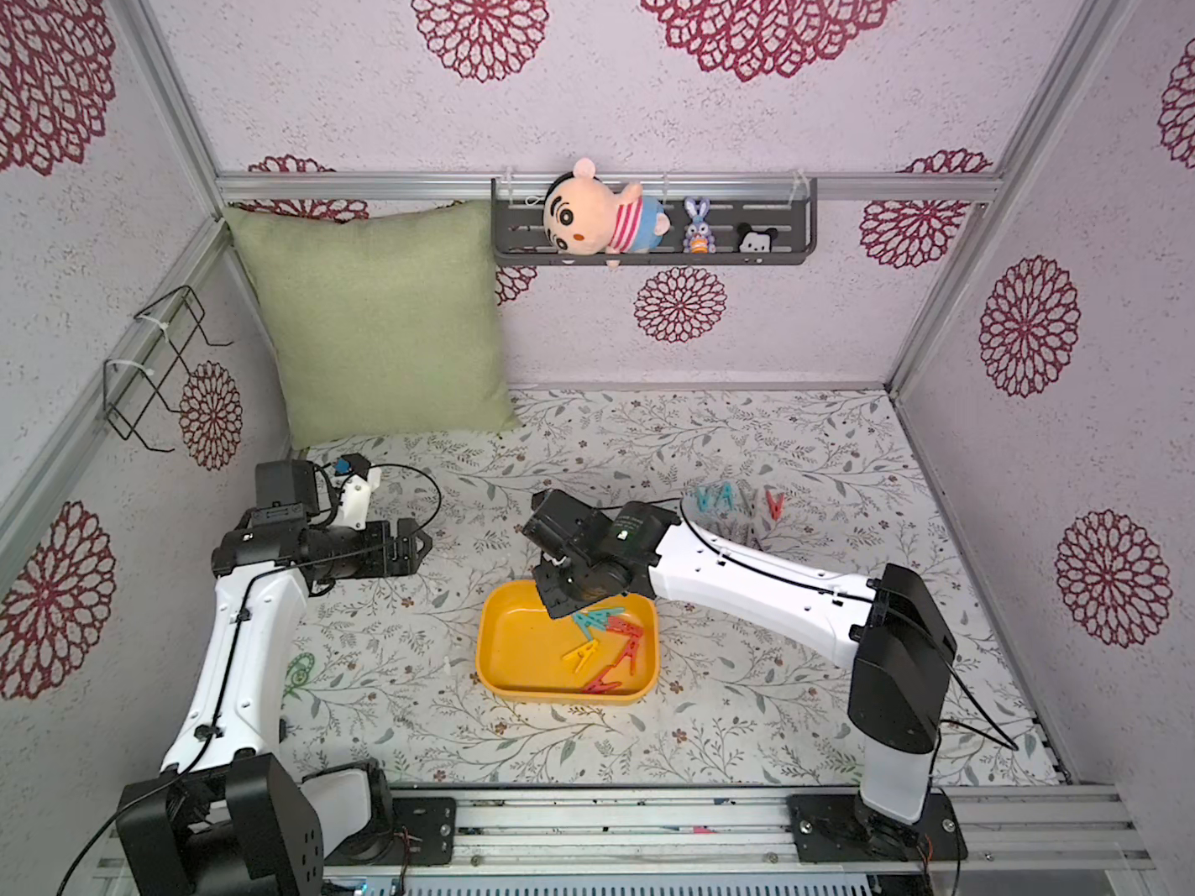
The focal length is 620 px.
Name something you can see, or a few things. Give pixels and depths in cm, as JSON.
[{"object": "green cushion", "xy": [421, 294], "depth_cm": 96.7}]
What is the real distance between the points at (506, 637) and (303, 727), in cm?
29.3
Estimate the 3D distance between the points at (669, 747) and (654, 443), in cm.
52.3
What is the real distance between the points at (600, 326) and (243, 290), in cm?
62.7
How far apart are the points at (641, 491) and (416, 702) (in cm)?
49.0
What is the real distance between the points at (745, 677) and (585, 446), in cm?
47.9
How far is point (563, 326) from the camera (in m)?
1.185
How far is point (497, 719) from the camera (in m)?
0.843
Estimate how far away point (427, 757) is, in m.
0.813
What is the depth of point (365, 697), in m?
0.863
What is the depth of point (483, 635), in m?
0.850
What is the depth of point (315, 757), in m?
0.814
